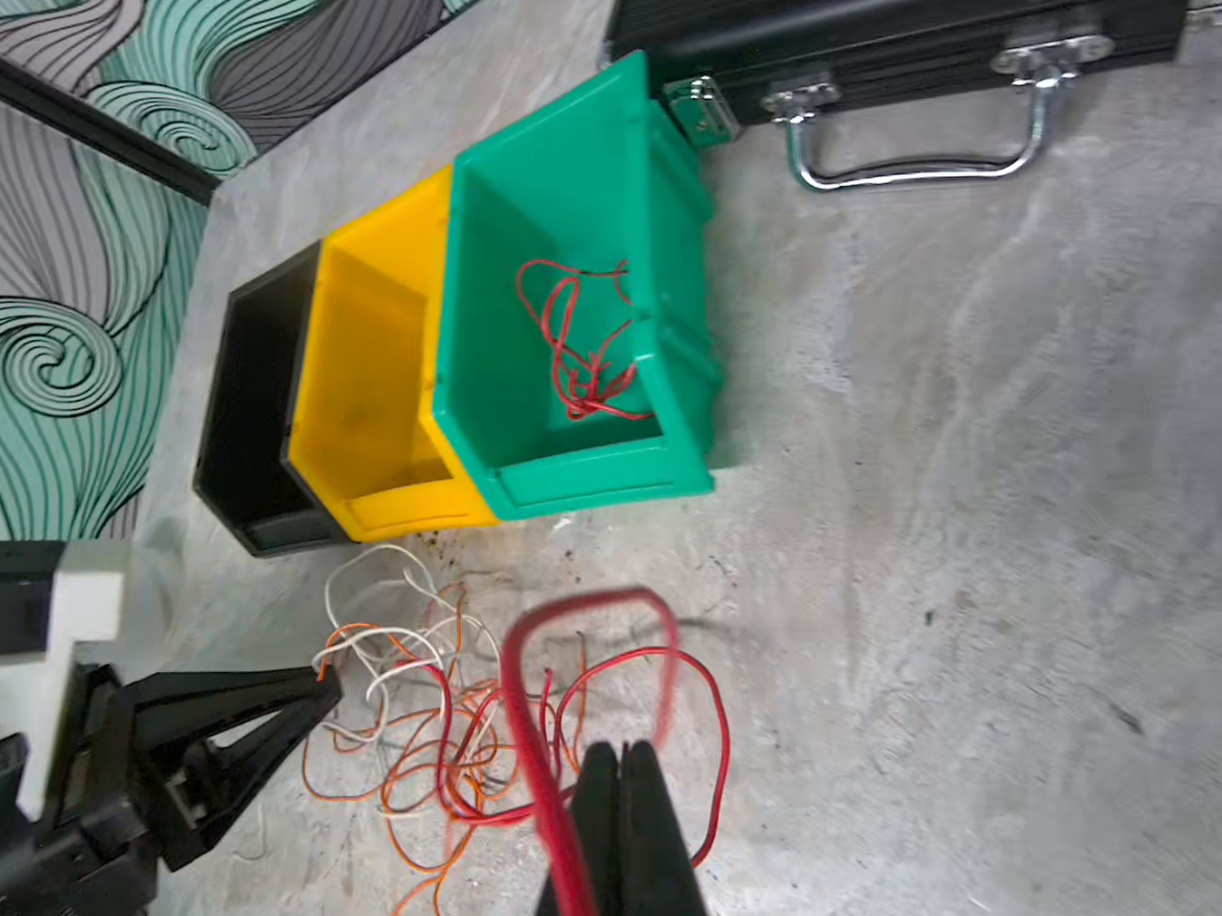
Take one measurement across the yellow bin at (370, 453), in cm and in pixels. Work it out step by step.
Real span ≈ 18.4 cm
Edge pixels: (357, 220), (399, 535)
Apparent span = √((399 - 357)² + (535 - 220)²) = 318 px
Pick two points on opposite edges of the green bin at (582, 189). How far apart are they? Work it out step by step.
Real span ≈ 18.2 cm
Edge pixels: (560, 98), (584, 507)
Apparent span = √((584 - 560)² + (507 - 98)²) = 410 px
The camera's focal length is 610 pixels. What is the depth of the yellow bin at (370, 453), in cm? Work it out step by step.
Depth = focal length · real span / apparent span = 610 · 18.4 / 318 = 35.3 cm
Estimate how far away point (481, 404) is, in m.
0.30
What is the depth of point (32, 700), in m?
0.23
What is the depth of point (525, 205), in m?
0.35
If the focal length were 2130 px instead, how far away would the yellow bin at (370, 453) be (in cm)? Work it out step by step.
Depth = focal length · real span / apparent span = 2130 · 18.4 / 318 = 123.2 cm
